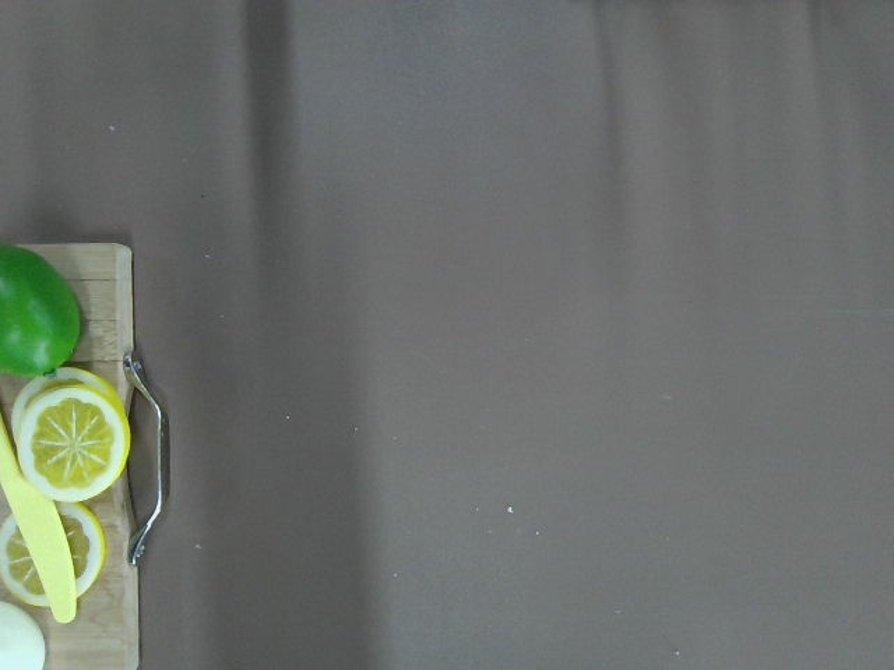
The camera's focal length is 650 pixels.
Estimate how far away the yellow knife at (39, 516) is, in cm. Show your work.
Physical size ~ 2.2 cm
Endpoints: (18, 525), (57, 509)
Size in the image = sqrt((57 - 18)**2 + (525 - 509)**2) = 42 px
Distance from the camera = focal length * physical size / size in the image = 650 * 2.2 / 42 = 34.0 cm
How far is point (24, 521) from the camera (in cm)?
33.8
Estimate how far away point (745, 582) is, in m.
0.36
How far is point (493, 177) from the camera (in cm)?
36.5
